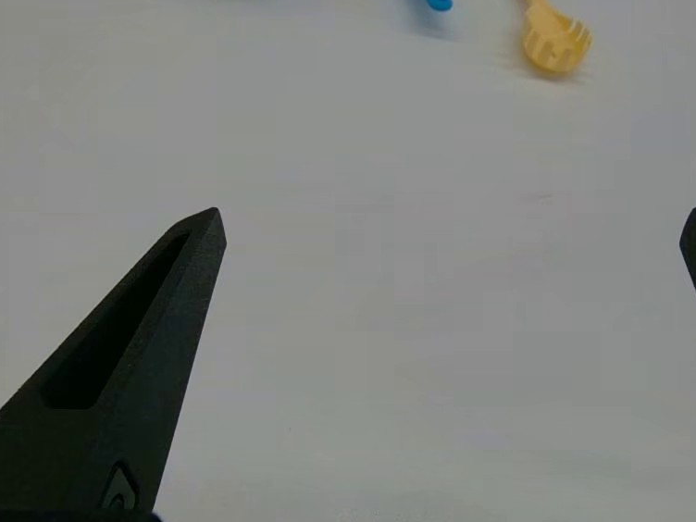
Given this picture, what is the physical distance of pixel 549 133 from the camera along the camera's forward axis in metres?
0.329

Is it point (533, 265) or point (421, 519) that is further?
point (533, 265)

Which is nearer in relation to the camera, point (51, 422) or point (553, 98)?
point (51, 422)

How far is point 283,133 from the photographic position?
0.309 m

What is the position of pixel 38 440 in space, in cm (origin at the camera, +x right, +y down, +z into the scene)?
(-3.7, 2.2, 7.5)

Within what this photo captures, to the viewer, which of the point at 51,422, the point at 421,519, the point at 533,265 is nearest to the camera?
the point at 51,422

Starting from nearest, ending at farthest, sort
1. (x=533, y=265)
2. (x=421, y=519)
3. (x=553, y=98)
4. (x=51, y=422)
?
1. (x=51, y=422)
2. (x=421, y=519)
3. (x=533, y=265)
4. (x=553, y=98)

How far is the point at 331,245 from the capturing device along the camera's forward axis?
0.879 ft

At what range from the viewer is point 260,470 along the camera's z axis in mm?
211

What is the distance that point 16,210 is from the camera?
0.864 feet

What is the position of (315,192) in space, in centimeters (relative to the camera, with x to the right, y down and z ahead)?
(-1.5, -3.3, 28.7)

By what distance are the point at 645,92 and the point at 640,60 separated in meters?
0.036

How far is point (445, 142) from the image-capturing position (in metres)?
0.317

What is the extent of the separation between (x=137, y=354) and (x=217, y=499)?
135 mm

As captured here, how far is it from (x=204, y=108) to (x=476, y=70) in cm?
16.4

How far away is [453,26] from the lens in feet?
1.271

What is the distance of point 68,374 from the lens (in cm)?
8.7

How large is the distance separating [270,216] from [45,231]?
92 mm

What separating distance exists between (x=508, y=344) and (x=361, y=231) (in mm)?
83

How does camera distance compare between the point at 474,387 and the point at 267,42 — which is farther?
the point at 267,42

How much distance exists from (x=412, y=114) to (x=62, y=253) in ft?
0.611

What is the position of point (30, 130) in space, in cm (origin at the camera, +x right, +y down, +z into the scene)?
(-14.9, -6.2, 29.3)

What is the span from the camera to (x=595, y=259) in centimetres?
27.6
